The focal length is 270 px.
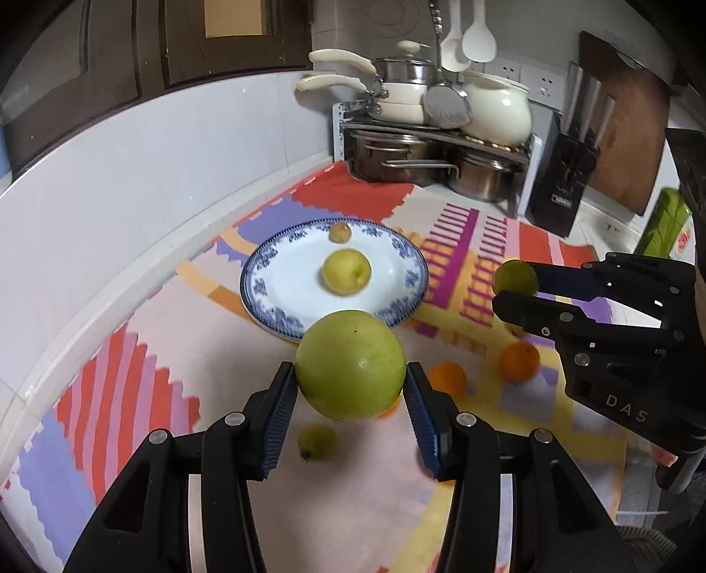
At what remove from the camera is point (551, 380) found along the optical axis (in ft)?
0.671

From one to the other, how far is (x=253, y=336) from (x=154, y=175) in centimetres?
24.4

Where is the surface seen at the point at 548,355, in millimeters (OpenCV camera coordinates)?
(208, 59, 224)

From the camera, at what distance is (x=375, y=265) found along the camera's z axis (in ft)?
1.076

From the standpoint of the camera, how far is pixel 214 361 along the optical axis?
23.9cm

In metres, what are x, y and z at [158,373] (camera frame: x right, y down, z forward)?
(-0.200, 0.078, 0.224)

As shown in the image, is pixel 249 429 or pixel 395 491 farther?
pixel 395 491

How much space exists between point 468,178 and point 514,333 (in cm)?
35.0

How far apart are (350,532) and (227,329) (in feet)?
0.740

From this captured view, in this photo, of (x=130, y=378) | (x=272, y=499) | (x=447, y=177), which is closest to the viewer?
(x=272, y=499)

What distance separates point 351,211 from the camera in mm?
435

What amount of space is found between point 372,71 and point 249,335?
0.491 m

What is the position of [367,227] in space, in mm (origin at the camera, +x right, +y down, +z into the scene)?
(26, -102, 376)

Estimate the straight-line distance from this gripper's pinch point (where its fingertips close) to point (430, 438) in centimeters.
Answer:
6.6

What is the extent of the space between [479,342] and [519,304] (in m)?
0.138

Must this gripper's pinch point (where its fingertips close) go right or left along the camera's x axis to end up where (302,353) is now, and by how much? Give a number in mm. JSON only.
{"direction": "left", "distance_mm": 18}

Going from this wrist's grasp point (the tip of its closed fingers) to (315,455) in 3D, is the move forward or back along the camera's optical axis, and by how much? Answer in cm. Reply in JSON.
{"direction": "forward", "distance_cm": 3.4}

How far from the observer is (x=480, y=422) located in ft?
0.224

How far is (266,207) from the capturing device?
16.76 inches

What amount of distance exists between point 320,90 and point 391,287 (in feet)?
1.440

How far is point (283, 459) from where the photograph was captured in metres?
0.177

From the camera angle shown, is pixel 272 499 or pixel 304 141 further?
pixel 304 141

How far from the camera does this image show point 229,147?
0.331 m

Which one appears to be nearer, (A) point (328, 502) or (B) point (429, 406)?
(B) point (429, 406)

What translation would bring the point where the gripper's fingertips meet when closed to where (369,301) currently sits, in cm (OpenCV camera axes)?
(2.1, -3.3, 15.6)

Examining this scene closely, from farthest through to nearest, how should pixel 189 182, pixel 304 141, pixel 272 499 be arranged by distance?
pixel 304 141 → pixel 189 182 → pixel 272 499

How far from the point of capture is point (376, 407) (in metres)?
0.096
